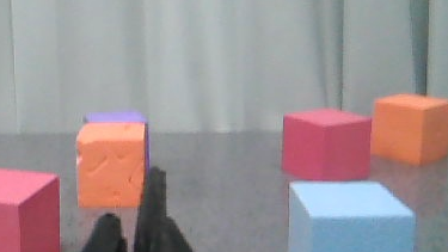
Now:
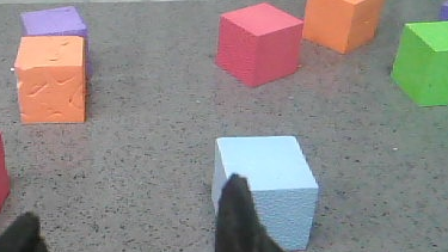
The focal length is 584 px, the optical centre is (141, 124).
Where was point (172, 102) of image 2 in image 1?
[237, 195]
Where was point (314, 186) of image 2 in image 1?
[411, 217]
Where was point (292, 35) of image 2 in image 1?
[361, 131]
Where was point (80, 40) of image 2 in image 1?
[142, 126]
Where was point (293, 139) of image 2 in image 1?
[377, 186]
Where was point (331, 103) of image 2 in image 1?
[413, 198]
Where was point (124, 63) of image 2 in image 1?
[185, 169]
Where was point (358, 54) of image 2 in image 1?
[435, 165]
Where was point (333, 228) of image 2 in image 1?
out of view
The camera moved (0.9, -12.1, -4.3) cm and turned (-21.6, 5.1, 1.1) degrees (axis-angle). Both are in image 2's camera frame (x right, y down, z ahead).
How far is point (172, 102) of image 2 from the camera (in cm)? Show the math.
Same point in image 1: (237, 195)
Lens distortion: small
With the camera's turn undone = (237, 195) rotated by (21.6, -5.1, -1.1) degrees = (185, -30)
Parallax in y = -30 - 102 = -132 px
Pixels from centre = -30 - 124 = -154 px
Depth = (focal length * move down - pixels from centre * move ahead) / parallax = (584 * (-12.1) - (-154) * (-4.3)) / (-132) = (-7066.4 - 662.2) / (-132) = -7728.6 / (-132) = 58.6 cm
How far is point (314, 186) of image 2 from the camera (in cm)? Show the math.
Same point in image 1: (411, 217)
Lens distortion: small
With the camera's turn undone = (411, 217) rotated by (21.6, -5.1, -1.1) degrees = (352, -10)
Parallax in y = -10 - 186 = -196 px
Pixels from centre = -10 - 124 = -134 px
Depth = (focal length * move down - pixels from centre * move ahead) / parallax = (584 * (-12.1) - (-134) * (-4.3)) / (-196) = (-7066.4 - 576.2) / (-196) = -7642.6 / (-196) = 39.0 cm
